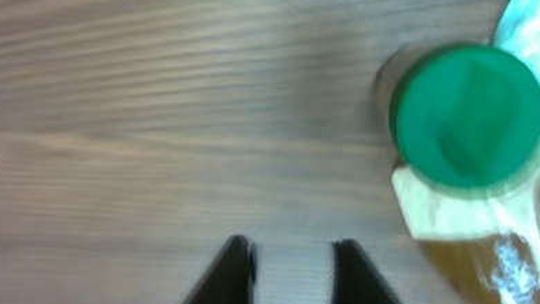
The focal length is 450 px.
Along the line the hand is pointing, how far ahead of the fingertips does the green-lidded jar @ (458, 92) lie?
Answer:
around 0.111 meters
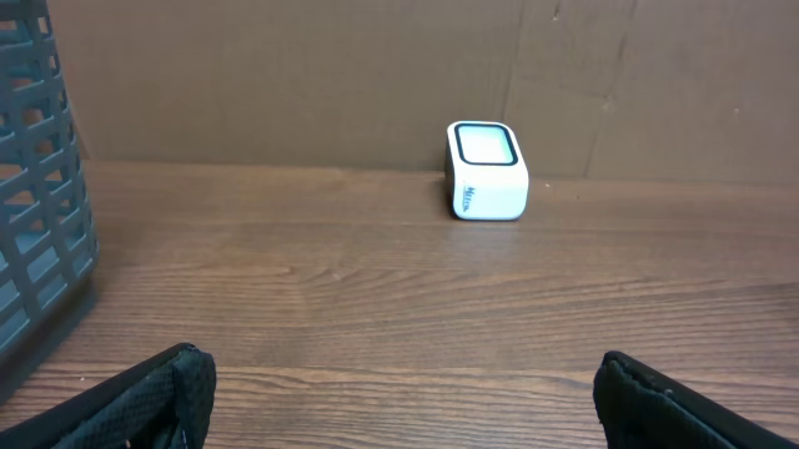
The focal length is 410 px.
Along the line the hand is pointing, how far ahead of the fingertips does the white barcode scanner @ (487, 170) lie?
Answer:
around 0.386 meters
